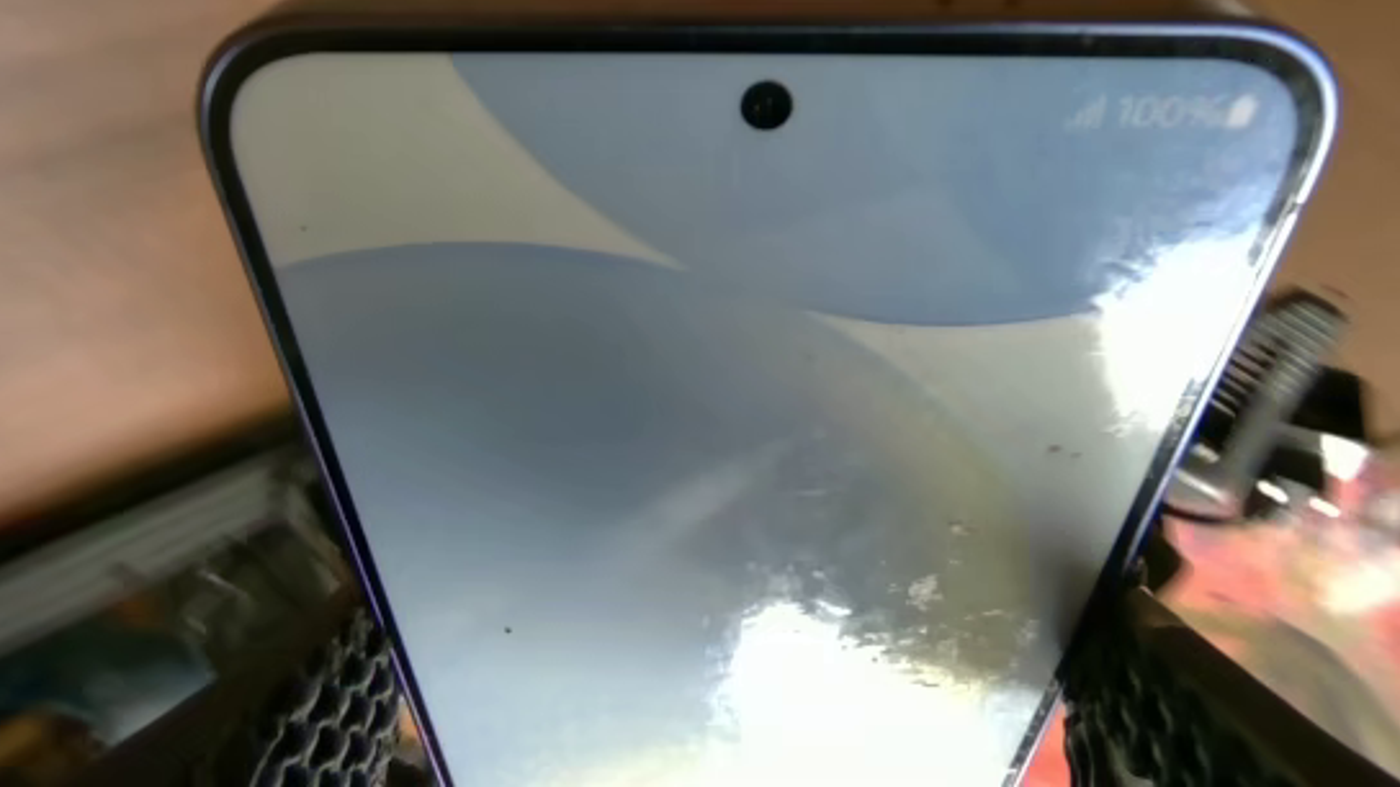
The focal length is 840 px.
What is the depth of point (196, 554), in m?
0.342
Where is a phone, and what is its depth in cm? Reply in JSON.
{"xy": [760, 276], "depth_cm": 6.5}
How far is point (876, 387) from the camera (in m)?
0.072
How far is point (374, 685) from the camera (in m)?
0.090
